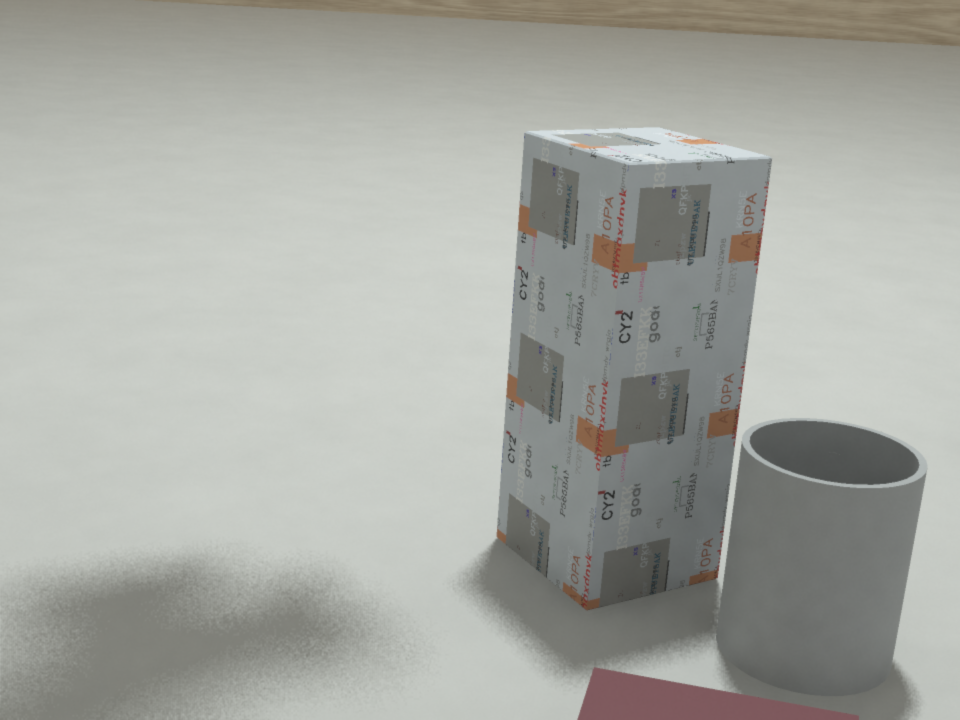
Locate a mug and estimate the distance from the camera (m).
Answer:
(819, 554), 0.486 m

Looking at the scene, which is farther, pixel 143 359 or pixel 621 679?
pixel 143 359

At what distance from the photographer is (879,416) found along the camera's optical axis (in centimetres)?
80.5

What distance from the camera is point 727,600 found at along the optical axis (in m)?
0.523

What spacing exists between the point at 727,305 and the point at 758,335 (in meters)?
0.425

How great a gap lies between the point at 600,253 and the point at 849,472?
139mm

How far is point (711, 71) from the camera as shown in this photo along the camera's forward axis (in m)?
2.770

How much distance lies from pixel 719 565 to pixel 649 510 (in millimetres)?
68

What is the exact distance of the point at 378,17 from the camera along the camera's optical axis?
366.0 centimetres

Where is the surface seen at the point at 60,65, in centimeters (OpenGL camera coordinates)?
(-70.7, 49.6, -221.5)

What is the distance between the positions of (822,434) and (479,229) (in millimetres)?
717

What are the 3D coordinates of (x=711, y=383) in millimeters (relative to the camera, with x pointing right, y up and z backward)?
(97, -10, -550)

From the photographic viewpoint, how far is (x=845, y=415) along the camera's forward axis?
803 millimetres

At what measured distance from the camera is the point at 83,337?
85.9cm

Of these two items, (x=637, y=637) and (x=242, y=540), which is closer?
(x=637, y=637)

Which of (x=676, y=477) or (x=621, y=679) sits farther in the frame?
(x=676, y=477)

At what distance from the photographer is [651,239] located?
1.675 ft

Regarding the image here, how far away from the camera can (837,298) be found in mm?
1066
